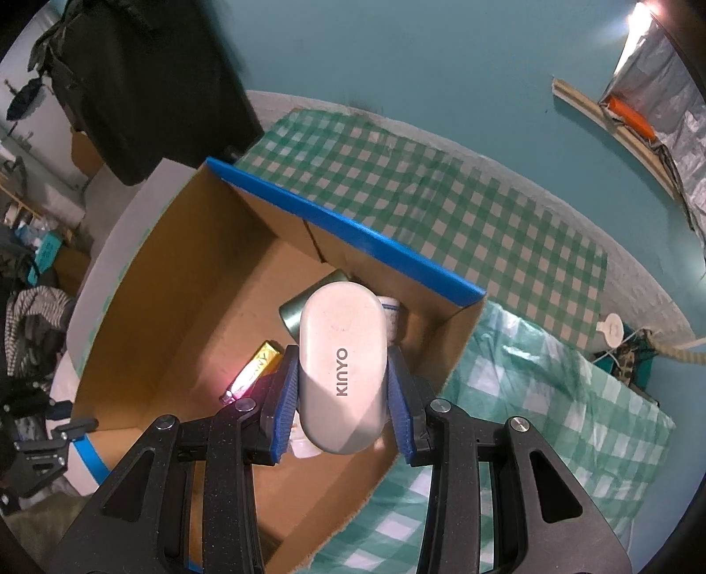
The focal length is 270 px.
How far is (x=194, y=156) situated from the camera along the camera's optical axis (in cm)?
85.5

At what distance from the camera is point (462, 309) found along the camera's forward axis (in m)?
0.15

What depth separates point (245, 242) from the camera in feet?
0.92

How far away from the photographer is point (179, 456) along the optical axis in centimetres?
5.9

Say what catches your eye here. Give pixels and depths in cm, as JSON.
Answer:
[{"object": "white KINYO case", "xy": [342, 369], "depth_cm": 10.5}]

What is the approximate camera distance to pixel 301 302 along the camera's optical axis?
0.21 m

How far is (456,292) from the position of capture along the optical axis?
0.455 ft

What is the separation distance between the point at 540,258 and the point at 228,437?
75.0 cm

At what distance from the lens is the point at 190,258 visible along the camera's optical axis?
223mm

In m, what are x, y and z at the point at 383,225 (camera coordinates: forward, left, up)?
(0.635, -0.098, 0.142)

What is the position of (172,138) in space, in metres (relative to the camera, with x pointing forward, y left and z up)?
(0.730, 0.606, 0.524)

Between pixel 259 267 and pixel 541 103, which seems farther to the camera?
pixel 541 103

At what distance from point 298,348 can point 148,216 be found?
14.50 inches

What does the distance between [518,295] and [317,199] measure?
1.861 ft

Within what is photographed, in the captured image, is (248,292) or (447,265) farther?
(447,265)

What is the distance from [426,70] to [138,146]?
0.92m

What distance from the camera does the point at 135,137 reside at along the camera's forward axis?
0.61m

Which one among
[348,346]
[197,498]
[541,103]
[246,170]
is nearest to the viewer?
[348,346]
